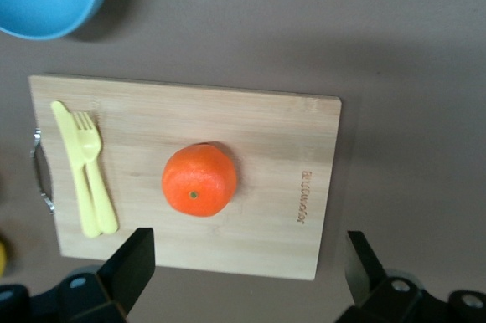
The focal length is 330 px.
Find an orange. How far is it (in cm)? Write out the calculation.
Pixel: (199, 174)
Edges: (166, 163), (232, 196)
Span in pixels = √((232 − 166)² + (196 − 163)²) = 74 px
Physical span ≈ 7.4 cm
Distance from the camera = focal length × physical span ÷ span in pixels = 330 × 7.4 ÷ 74 = 33.0 cm
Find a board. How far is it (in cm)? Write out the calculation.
Pixel: (278, 136)
Edges: (49, 165), (329, 189)
Span in pixels = √((329 − 49)² + (189 − 165)²) = 281 px
Physical span ≈ 32.7 cm
Distance from the camera = focal length × physical span ÷ span in pixels = 330 × 32.7 ÷ 281 = 38.4 cm
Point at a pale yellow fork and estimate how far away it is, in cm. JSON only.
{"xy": [88, 134], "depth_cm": 35.5}
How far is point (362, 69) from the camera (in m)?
0.337
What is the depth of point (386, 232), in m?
0.399
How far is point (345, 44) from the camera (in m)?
0.329
